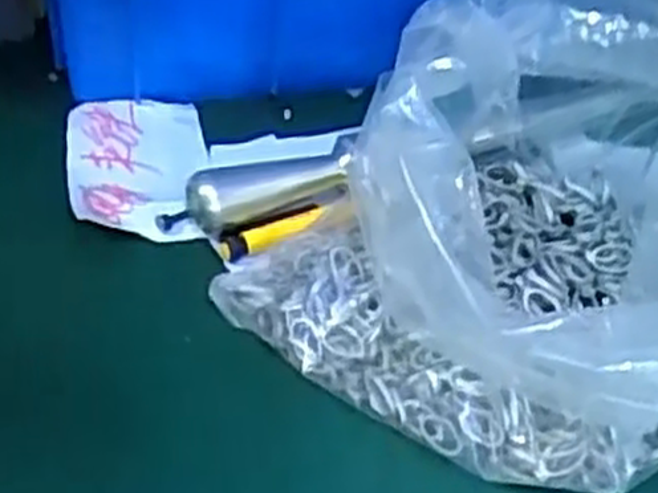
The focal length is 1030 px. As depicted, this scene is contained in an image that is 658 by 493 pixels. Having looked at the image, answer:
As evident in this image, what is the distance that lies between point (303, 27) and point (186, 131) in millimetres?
82

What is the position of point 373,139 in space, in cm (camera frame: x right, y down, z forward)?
(1.2, -2.9, 28.6)

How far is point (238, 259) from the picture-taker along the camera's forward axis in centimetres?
36.4

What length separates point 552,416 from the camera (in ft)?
0.998

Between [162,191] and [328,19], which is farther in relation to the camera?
[328,19]

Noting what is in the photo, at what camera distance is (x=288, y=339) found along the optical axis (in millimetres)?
331

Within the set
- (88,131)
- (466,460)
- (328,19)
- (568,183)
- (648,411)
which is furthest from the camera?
(328,19)

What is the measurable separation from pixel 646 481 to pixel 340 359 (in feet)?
0.332

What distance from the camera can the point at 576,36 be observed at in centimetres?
35.3

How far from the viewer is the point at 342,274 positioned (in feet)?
1.110

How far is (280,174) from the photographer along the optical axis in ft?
1.218

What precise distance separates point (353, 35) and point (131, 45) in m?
0.098

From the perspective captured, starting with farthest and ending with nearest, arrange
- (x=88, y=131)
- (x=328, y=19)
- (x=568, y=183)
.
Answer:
(x=328, y=19), (x=88, y=131), (x=568, y=183)

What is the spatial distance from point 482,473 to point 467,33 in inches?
5.36

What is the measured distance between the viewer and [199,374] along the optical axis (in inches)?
13.56

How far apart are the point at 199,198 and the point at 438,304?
11.0cm

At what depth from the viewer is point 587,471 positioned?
0.994 feet

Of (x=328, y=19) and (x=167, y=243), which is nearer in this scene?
(x=167, y=243)

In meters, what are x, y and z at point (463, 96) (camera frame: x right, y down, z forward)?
(0.046, -0.051, 0.357)

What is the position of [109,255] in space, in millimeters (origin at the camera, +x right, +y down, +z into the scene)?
(-78, 3, 366)

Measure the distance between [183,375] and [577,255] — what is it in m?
0.137

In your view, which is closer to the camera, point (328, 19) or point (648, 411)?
point (648, 411)

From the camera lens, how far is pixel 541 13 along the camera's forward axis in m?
0.352
